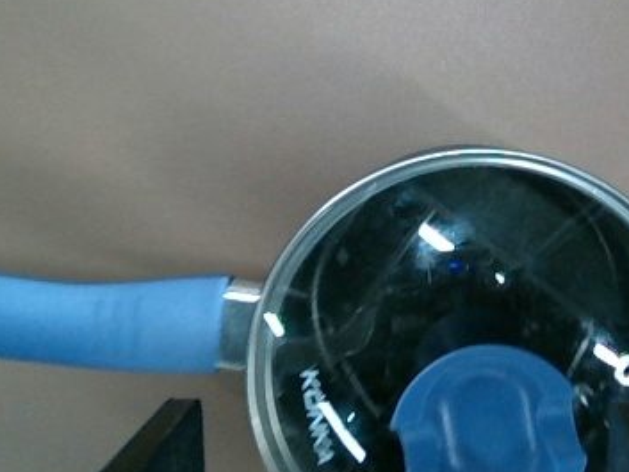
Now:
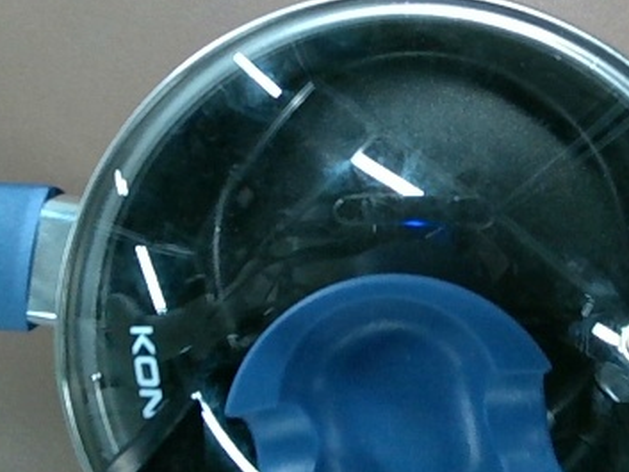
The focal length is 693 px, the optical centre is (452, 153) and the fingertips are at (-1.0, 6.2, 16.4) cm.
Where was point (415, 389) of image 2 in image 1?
[496, 408]
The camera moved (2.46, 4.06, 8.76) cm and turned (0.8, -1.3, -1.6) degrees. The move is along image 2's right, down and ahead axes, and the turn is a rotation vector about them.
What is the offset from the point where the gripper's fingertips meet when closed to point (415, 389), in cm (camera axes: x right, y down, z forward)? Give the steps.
In image 1: (496, 408)
Lens distortion: small
With the camera's turn undone = (496, 408) rotated by (-0.8, 1.3, 1.6) degrees = (505, 421)
Disparity in x = 505 - 415 = 90 px
Pixels from centre = 505 - 452 = 53 px
Depth = (focal length · move right - pixels from centre · move ahead) / disparity = (693 · 2.46 - 53 · 8.76) / 90 = (1704.78 - 464.28) / 90 = 1240.5 / 90 = 13.8 cm
Right of the camera = (x - centre x) · depth / focal length = (415 - 452) · 13.8 / 693 = -0.7 cm
Down from the camera = (y - centre y) · depth / focal length = (389 - 153) · 13.8 / 693 = 4.7 cm
Offset = (right, down, depth) - fingertips = (-0.7, 4.7, 13.8) - (-1.0, 6.2, 16.4) = (0.3, -1.5, -2.6) cm
Between the fingers? maybe
